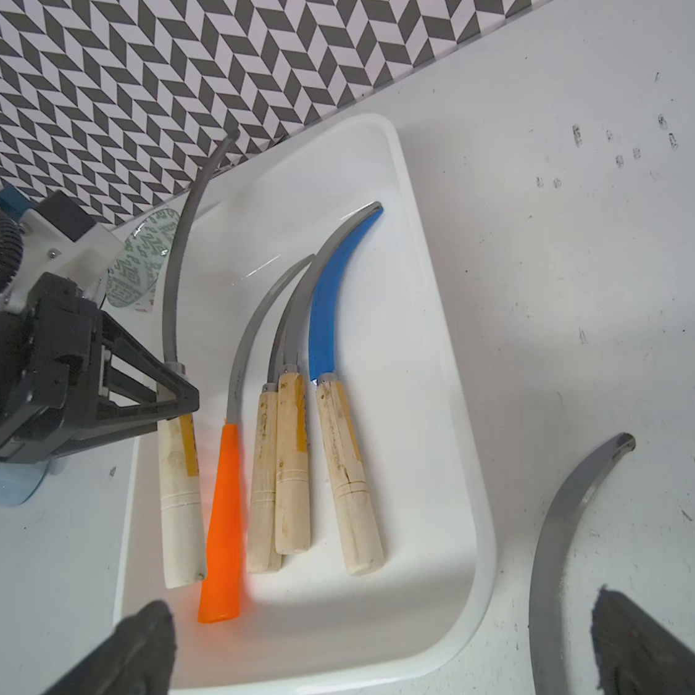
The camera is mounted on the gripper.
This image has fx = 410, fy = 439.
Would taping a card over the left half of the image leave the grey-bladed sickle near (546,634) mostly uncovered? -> Yes.
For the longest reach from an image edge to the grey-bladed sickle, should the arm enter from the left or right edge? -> Left.
